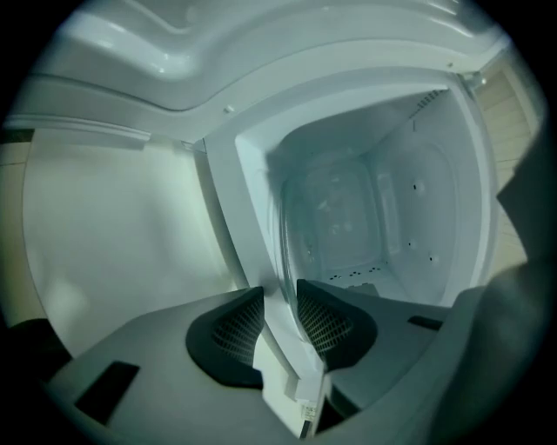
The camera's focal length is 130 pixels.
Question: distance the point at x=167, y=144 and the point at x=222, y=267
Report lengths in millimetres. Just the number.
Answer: 106

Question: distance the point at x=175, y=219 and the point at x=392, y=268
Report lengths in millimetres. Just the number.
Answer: 394

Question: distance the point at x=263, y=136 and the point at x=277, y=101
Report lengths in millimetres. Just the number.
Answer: 30

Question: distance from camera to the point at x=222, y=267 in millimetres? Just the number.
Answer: 103

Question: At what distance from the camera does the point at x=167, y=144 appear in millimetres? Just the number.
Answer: 70

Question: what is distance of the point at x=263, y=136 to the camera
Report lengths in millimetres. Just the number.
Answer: 89

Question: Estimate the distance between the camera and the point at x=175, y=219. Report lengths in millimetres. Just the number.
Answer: 76

